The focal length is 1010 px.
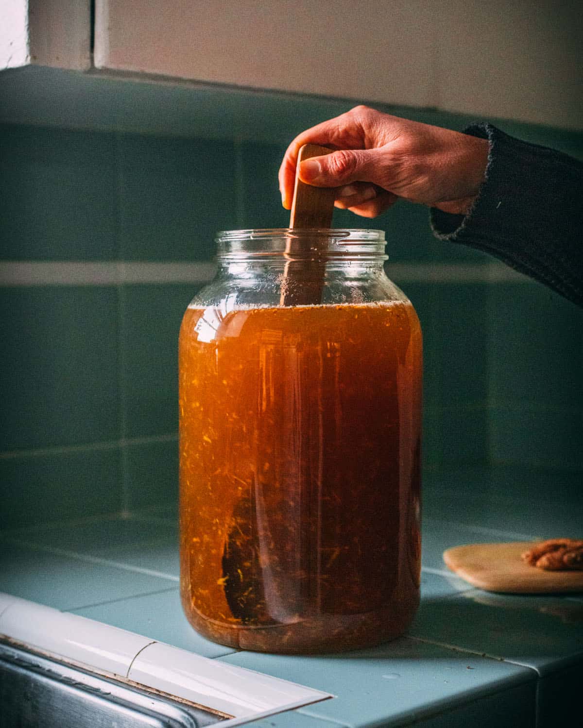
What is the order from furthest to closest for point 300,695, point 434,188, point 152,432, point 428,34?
point 152,432 > point 428,34 > point 434,188 > point 300,695

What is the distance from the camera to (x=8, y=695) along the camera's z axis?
2.77 feet

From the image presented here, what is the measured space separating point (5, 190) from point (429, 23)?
1.71 ft

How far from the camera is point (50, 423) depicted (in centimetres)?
125

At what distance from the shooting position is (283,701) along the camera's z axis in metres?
0.68

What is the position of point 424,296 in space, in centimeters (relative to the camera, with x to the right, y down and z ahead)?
(22, -11, 164)

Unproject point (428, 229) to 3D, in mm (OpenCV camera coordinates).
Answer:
(221, -218, 1635)

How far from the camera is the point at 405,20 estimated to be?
108 centimetres

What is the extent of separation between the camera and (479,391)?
170 cm

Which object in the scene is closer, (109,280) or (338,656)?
(338,656)

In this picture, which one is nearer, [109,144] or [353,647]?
[353,647]

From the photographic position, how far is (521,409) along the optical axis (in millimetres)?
1653

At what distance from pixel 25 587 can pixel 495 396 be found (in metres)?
0.94

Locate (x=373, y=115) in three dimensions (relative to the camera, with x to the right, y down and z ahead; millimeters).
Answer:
(70, -214, 868)

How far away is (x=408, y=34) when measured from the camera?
1083 mm

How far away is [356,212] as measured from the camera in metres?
0.93

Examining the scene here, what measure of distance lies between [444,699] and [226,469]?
226 millimetres

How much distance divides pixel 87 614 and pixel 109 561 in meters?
0.20

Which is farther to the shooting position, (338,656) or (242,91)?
(242,91)

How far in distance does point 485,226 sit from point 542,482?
680mm

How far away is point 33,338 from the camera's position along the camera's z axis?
48.1 inches

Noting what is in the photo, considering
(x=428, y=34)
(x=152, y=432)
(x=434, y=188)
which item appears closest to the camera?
(x=434, y=188)

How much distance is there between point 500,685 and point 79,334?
0.74 m
